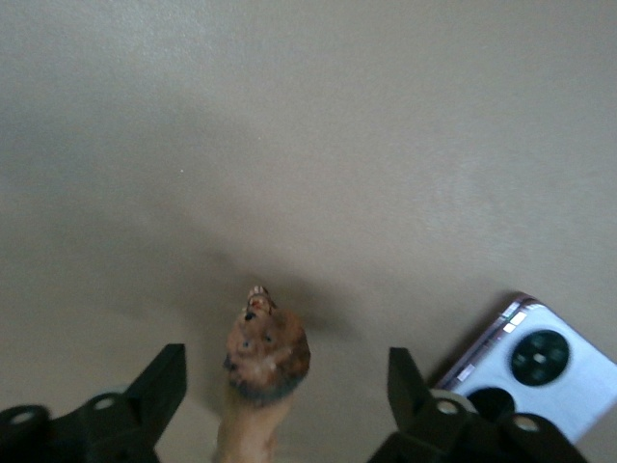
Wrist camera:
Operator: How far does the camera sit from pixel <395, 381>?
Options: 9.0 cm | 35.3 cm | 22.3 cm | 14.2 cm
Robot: 14.2 cm
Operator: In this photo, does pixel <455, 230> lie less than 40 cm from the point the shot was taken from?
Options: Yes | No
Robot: Yes
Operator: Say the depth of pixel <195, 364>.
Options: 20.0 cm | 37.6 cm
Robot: 20.0 cm
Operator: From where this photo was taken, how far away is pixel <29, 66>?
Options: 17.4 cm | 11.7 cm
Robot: 17.4 cm
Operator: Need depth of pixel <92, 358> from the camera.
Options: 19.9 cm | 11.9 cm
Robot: 19.9 cm
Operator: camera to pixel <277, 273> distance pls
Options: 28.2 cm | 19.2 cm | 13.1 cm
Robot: 19.2 cm
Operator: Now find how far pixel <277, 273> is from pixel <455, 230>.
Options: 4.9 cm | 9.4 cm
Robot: 9.4 cm
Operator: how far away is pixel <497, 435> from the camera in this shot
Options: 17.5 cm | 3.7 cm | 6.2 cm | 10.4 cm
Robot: 10.4 cm
